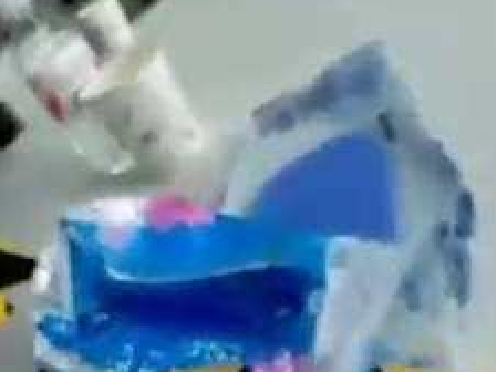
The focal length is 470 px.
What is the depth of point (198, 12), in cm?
65.0
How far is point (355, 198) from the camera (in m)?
0.22
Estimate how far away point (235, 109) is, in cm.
36.5
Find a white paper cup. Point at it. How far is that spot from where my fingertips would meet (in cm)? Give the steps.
Where the fingertips would meet: pixel (342, 352), depth ~ 12.8 cm
White paper cup: pixel (136, 98), depth ~ 29.0 cm
Ahead = object depth - fingertip depth = 29.0 - 12.8 = 16.2 cm
Right of the fingertips ~ -12.0 cm
Down from the fingertips ~ -9.6 cm
Total distance = sqrt(ahead**2 + right**2 + down**2) = sqrt(16.2**2 + (-12.0)**2 + (-9.6)**2) = 22.3 cm
